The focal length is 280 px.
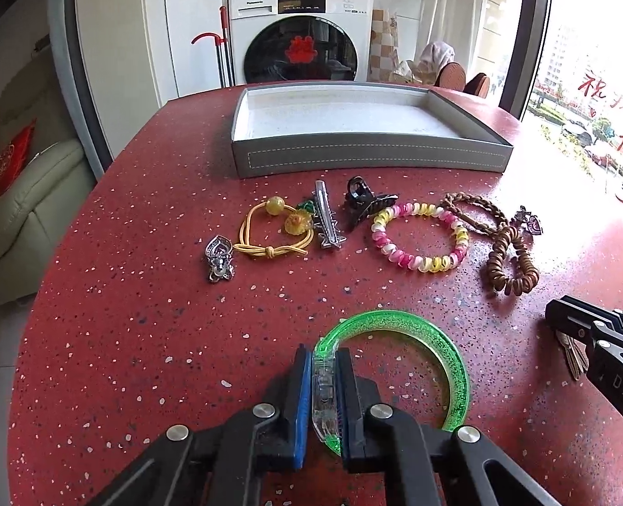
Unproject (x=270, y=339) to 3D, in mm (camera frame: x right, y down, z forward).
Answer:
(-21, 43, 136)

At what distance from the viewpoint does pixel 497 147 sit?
23.6 cm

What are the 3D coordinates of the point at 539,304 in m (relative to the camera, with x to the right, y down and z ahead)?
(0.157, 0.031, 0.144)

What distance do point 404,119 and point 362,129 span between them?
0.09 m

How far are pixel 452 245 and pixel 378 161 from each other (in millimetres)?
107

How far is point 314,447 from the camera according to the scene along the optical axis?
0.10 meters

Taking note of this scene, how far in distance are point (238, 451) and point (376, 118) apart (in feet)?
1.22

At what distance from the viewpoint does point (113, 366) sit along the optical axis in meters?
0.12

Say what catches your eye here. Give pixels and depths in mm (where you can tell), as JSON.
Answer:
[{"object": "washing machine", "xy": [301, 33]}, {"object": "pink-yellow spiral bracelet", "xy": [421, 242]}, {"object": "green glitter bangle", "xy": [412, 333]}, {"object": "silver hair clip", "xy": [326, 219], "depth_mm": 185}, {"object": "yellow hair tie", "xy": [271, 237]}, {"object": "red speckled table", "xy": [139, 338], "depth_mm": 136}]

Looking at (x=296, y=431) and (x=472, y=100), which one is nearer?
(x=296, y=431)

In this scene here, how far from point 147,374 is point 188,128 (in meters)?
0.34

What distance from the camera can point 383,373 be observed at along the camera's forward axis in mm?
122

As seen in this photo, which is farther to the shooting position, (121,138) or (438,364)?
(121,138)

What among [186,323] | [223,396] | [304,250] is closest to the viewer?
[223,396]

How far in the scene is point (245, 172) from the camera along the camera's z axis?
0.23 m

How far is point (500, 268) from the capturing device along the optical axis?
0.15 meters

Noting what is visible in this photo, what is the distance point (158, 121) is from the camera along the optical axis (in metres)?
0.40

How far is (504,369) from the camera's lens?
0.12 meters
